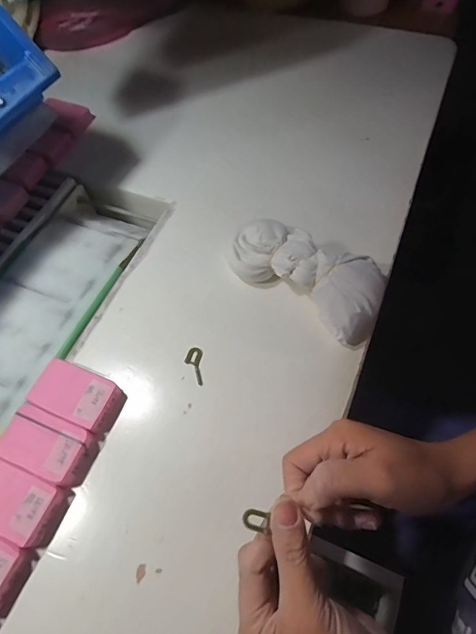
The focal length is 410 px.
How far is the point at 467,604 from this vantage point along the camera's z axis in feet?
0.983

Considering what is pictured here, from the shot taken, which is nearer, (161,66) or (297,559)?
(297,559)

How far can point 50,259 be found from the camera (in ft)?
1.451

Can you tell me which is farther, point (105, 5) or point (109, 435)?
point (105, 5)

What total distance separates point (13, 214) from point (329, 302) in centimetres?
38.4

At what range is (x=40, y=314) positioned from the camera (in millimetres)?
407

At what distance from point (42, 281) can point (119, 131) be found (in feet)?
0.830

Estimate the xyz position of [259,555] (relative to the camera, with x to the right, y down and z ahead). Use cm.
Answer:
(1.3, 14.5, 24.6)

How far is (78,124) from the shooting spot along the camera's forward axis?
0.540 m

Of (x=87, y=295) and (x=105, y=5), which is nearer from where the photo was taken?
(x=87, y=295)

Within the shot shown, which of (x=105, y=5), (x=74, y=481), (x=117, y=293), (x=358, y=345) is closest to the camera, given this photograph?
(x=74, y=481)

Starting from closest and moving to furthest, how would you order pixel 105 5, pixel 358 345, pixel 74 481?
pixel 74 481
pixel 358 345
pixel 105 5

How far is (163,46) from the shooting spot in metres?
0.633

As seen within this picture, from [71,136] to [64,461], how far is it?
41.7 centimetres

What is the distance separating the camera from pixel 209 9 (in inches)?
25.40

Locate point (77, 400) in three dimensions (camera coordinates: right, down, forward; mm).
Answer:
(-138, 72, 350)

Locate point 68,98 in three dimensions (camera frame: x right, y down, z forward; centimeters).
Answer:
(-24.6, -31.9, 59.1)

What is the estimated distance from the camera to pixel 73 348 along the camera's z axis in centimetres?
39.5

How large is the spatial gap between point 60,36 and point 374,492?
0.782 meters

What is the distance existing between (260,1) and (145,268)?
514 mm

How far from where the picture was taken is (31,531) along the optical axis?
12.10 inches

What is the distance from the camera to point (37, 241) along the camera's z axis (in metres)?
0.458

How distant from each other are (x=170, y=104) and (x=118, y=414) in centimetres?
45.0
